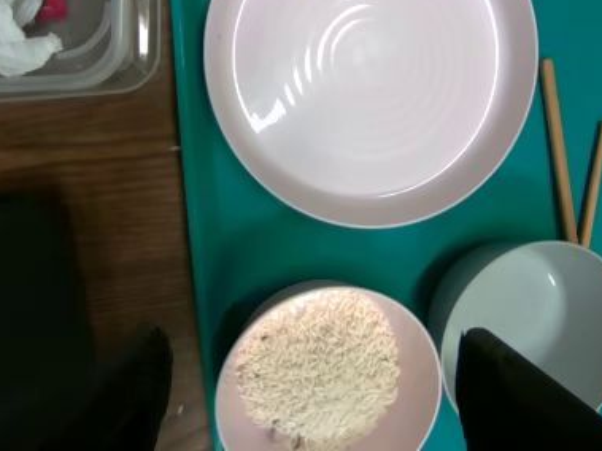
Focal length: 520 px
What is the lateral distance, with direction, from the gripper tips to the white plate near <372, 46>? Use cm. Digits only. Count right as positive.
3.2

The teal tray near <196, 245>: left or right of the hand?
left

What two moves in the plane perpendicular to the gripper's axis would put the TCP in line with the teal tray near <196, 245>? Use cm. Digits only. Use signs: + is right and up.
-6.5, -9.0

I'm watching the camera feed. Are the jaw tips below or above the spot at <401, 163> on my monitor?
Below.

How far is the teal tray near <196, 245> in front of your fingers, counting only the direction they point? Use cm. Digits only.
16.3

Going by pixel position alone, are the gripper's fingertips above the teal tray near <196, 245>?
No.

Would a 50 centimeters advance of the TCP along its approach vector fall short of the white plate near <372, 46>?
No.

